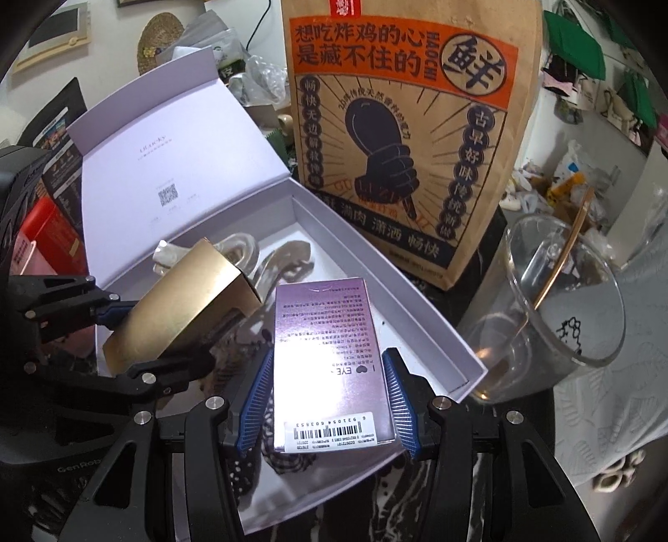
Is the purple box seen at (330, 390) broader than 0.02 m?
Answer: Yes.
From the purple box seen at (330, 390), in which camera directions and by how much does the tall printed paper bag seen at (413, 98) lie? Left/right, up/down, forward/back please. In metres, please.
Answer: right: 0.047, up: 0.149, forward: 0.006
